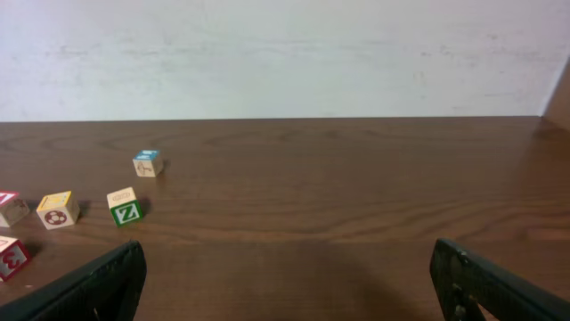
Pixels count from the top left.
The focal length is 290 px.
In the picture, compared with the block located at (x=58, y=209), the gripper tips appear lower.
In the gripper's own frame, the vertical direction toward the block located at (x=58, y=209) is down.
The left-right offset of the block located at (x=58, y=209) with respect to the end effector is 264mm left.
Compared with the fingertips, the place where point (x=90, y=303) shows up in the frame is lower.
